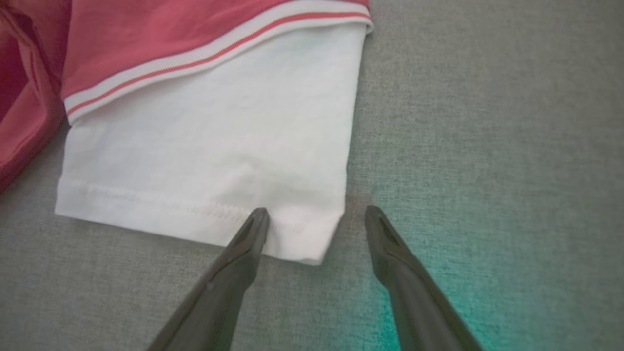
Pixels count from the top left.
Relative to the camera, the spot at (263, 297) sits at a depth of 95 millimeters.
The white sleeve at (209, 146) has a depth from the camera of 112 millimeters.
The spot at (518, 248) sits 90 millimeters from the camera.
Seen from the camera, the spot at (109, 49) lies at a depth of 124 millimeters.
Checking the spot at (373, 89) against the spot at (250, 257), the one with less depth is the spot at (250, 257).
